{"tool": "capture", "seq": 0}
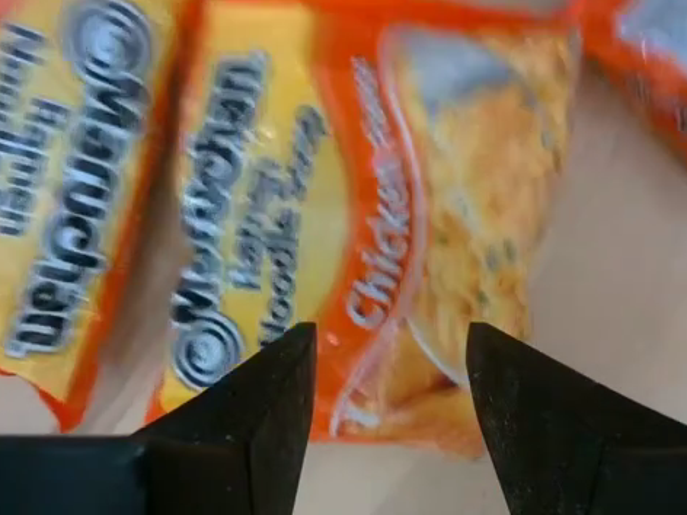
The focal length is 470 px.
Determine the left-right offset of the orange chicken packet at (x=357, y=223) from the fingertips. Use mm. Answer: 7 mm left.
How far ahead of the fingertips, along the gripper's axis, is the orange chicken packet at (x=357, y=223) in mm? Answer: 25 mm.
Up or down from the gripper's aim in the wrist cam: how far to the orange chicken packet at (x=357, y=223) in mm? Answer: 21 mm up.
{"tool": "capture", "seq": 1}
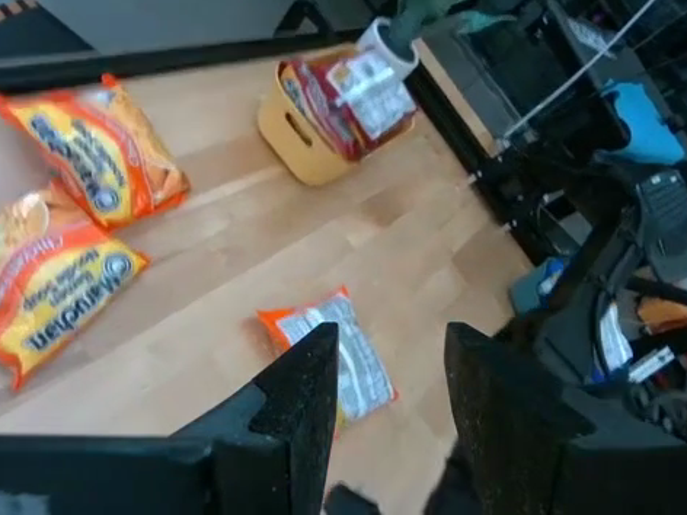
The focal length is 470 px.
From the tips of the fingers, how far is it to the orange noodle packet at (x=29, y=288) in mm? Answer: 322 mm.
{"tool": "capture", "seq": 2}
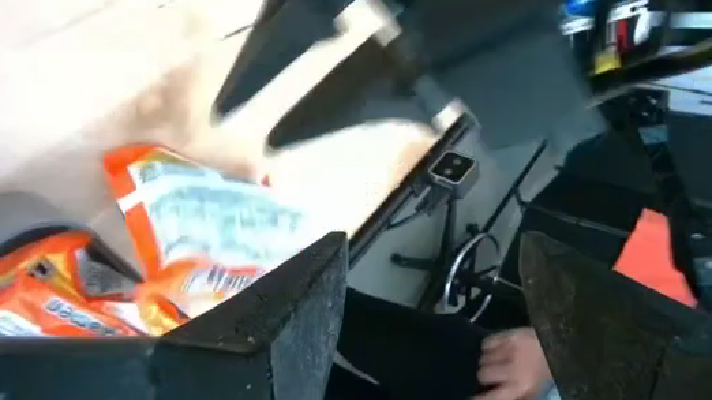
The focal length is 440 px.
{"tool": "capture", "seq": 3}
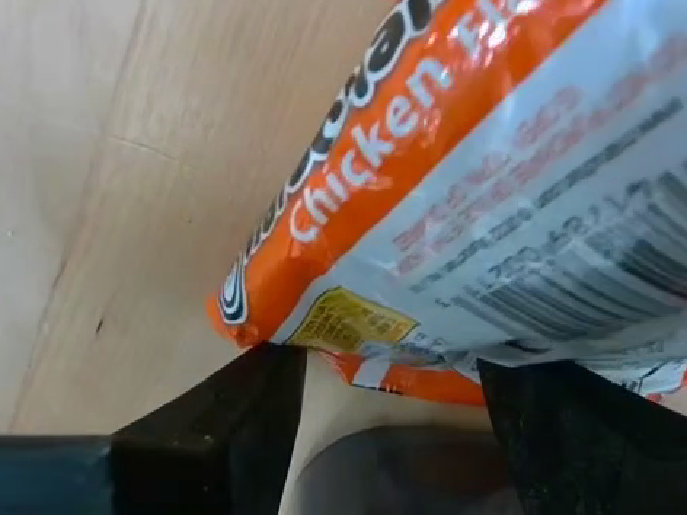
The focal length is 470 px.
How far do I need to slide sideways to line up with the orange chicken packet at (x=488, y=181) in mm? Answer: 6 mm right.
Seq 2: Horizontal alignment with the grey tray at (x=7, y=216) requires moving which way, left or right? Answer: Left.
